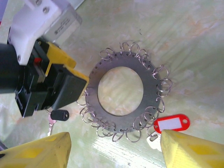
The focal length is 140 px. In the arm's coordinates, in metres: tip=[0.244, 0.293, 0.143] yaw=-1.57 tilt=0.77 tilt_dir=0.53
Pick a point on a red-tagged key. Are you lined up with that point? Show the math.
Red-tagged key: pixel (171, 123)
Spot straight below the gripper: (152, 123)
Gap right in the image ≈ 0.027 m
Gap up in the image ≈ 0.000 m
Image right, in the arm's axes = (cos(yaw), sin(yaw)) = (cos(-1.57), sin(-1.57)) = (0.001, -1.000)
Image up, in the arm's axes = (-sin(yaw), cos(yaw)) = (1.000, 0.001)
Move = gap right × image right + gap up × image up = 0.027 × (0.001, -1.000) + 0.000 × (1.000, 0.001) = (0.000, -0.027) m
Target = tip + move = (0.244, 0.293) + (0.000, -0.027) = (0.244, 0.266) m
Length of the move = √(0.000² + (-0.027)²) = 0.027 m
Lined up (within 0.02 m)? 0.027 ≥ 0.02, so no
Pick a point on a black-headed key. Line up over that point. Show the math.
Black-headed key: pixel (59, 114)
Spot straight below the gripper: (152, 123)
Gap right in the image ≈ -0.188 m
Gap up in the image ≈ 0.014 m
Image right, in the arm's axes = (cos(yaw), sin(yaw)) = (cos(-1.57), sin(-1.57)) = (0.001, -1.000)
Image up, in the arm's axes = (-sin(yaw), cos(yaw)) = (1.000, 0.001)
Move = gap right × image right + gap up × image up = -0.188 × (0.001, -1.000) + 0.014 × (1.000, 0.001) = (0.014, 0.188) m
Target = tip + move = (0.244, 0.293) + (0.014, 0.188) = (0.258, 0.481) m
Length of the move = √(0.014² + 0.188²) = 0.189 m
Lined up already (within 0.02 m)? 0.189 ≥ 0.02, so no
